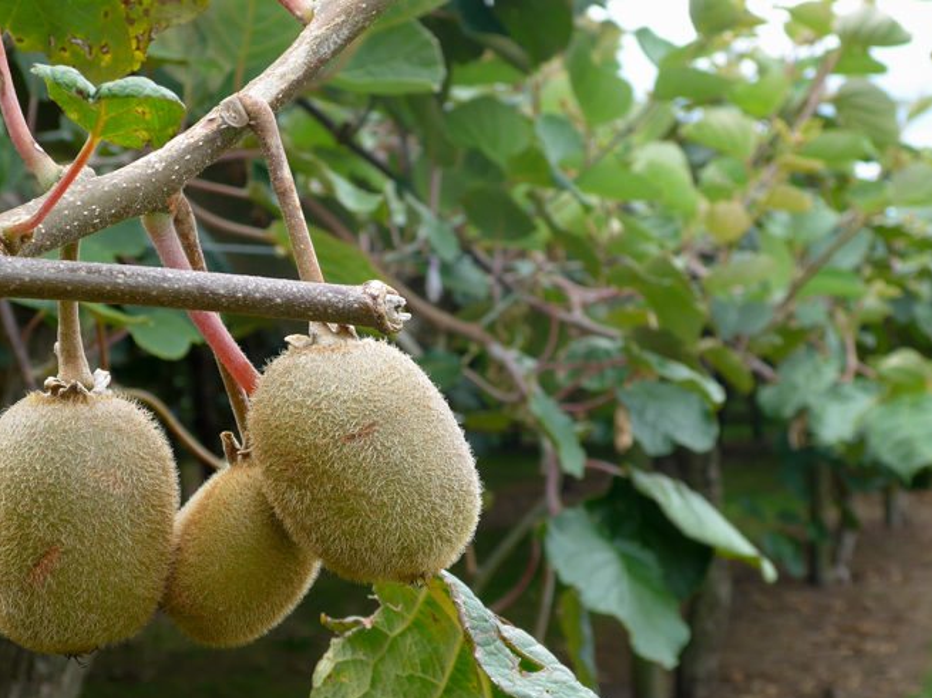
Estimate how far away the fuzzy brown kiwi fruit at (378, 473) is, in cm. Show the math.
Edge pixels: (363, 337), (363, 582)
Actual size ≈ 16.1 cm
Size in pixels = 582 - 337 = 245 px
Focal length ≈ 1100 px
Depth = focal length · actual size / size in pixels = 1100 · 16.1 / 245 = 72.3 cm
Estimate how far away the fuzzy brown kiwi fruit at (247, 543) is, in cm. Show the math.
Edge pixels: (185, 503), (271, 631)
Actual size ≈ 11.4 cm
Size in pixels = √((271 - 185)² + (631 - 503)²) = 154 px
Depth = focal length · actual size / size in pixels = 1100 · 11.4 / 154 = 81.4 cm
